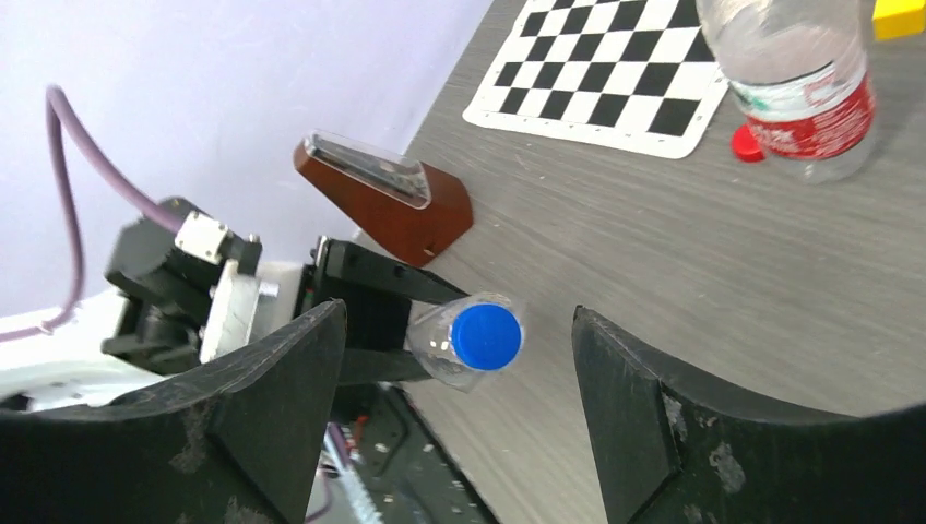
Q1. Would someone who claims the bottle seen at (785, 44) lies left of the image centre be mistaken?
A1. yes

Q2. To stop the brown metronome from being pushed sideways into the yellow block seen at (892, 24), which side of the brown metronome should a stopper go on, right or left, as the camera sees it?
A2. right

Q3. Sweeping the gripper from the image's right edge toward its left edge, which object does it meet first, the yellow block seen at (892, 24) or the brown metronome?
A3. the yellow block

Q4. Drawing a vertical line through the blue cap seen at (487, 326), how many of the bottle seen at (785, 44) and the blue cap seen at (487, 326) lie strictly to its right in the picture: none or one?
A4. one

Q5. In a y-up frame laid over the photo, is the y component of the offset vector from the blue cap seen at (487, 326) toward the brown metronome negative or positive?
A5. positive

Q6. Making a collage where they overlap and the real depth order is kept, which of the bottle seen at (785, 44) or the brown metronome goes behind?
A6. the brown metronome

